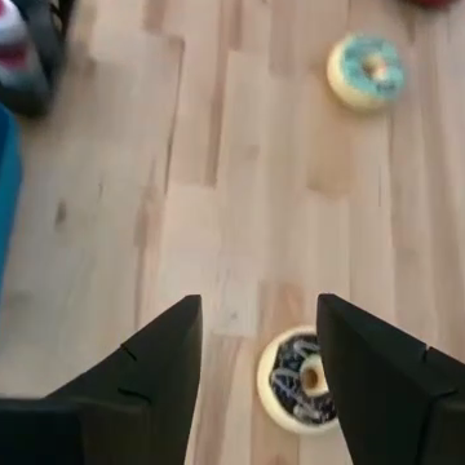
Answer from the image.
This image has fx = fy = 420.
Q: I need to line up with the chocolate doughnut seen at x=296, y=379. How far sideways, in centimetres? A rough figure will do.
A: 4cm to the right, more or less.
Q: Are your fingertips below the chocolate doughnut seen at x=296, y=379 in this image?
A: No.
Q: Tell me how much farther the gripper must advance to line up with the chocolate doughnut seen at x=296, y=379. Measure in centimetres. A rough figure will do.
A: About 17cm, forward only.
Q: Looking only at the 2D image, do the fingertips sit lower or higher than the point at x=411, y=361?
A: The fingertips are higher in the 2D image.
